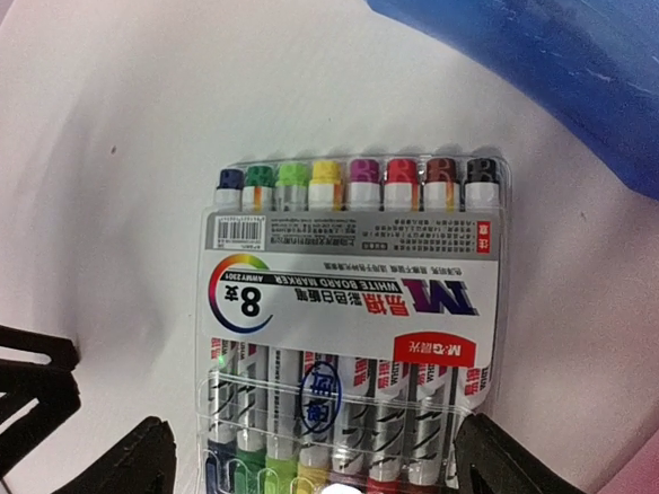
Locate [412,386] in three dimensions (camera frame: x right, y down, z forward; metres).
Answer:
(0.024, 0.040, 0.105)

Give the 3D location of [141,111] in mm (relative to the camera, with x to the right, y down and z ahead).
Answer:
(-91, -66, 166)

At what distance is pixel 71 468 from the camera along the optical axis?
0.179 metres

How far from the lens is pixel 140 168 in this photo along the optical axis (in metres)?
0.163

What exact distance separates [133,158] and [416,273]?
0.140 metres

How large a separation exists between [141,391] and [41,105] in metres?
0.206

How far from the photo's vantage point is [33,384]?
0.097 meters

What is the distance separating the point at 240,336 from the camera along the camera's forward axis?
4.86 inches

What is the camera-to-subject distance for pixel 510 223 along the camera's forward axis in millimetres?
110

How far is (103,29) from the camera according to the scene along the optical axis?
0.612 ft

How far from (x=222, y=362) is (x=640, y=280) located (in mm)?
141

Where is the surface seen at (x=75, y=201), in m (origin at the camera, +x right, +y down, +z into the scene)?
(-0.139, -0.025, 0.180)

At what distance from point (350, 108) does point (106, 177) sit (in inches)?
4.99

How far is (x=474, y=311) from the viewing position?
0.326 feet

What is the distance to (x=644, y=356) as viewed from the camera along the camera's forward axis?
0.092 meters

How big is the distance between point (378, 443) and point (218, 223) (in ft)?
0.292

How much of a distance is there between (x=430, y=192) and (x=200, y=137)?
9.7 cm

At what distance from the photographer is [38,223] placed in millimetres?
194

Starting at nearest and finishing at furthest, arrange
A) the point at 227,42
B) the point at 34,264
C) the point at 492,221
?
the point at 492,221 → the point at 227,42 → the point at 34,264

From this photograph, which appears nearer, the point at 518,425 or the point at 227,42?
the point at 518,425

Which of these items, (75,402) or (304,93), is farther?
(304,93)

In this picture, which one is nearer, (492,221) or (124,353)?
(492,221)

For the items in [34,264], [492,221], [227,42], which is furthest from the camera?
[34,264]
